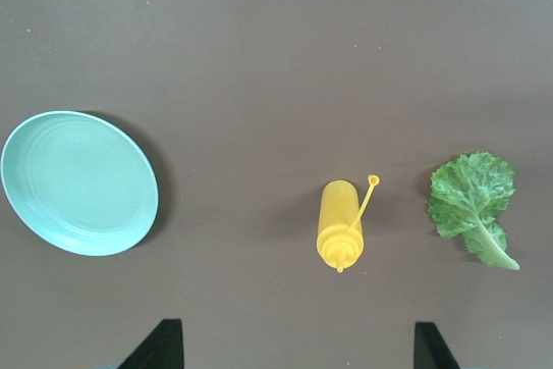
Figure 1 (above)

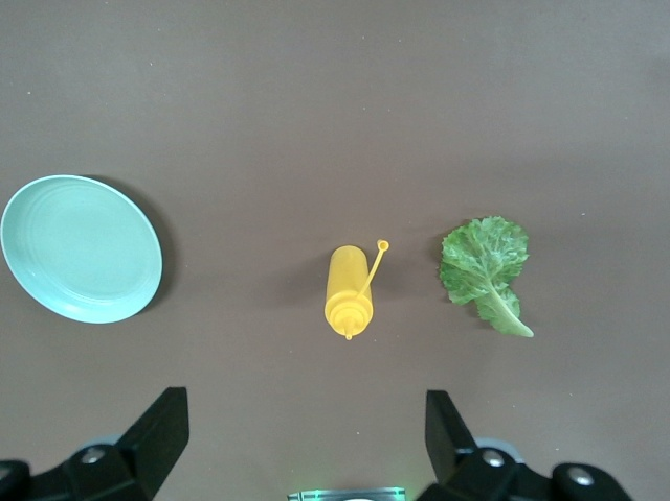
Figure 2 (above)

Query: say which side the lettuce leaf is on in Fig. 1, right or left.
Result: right
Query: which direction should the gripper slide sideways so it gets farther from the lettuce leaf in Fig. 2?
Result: left
